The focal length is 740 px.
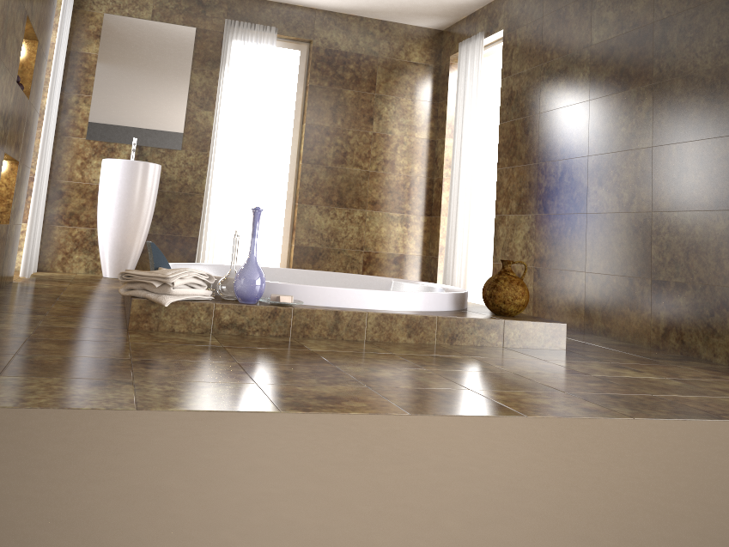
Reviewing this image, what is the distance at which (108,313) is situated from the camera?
3.54 meters

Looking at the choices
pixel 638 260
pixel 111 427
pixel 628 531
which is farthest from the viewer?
pixel 638 260

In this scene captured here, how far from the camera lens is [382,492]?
138 cm

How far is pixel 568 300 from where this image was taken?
4836 millimetres

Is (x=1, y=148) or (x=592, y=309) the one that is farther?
(x=592, y=309)

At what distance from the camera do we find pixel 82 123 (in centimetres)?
588

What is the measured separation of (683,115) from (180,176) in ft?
13.0

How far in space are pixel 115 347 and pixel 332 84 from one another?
4414 mm

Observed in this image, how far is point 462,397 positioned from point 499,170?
3696mm

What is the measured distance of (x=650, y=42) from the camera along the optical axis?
4.09 metres

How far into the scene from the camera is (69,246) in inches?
234

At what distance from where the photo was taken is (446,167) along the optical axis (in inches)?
264

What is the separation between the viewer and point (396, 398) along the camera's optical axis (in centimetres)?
218

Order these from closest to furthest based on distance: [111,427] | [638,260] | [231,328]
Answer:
[111,427]
[231,328]
[638,260]

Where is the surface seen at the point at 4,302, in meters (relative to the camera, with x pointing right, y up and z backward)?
(-1.70, -0.13, -3.58)

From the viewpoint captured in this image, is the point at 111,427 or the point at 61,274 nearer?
the point at 111,427

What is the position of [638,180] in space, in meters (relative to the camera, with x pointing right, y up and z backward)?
(1.54, 0.52, -4.20)

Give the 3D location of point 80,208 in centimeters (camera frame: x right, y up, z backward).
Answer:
(-228, 51, -593)

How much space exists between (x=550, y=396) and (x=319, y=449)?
106 centimetres

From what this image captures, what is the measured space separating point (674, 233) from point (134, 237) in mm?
3810

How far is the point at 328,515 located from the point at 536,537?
31 centimetres

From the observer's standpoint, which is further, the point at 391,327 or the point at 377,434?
the point at 391,327

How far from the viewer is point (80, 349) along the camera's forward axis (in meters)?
2.49
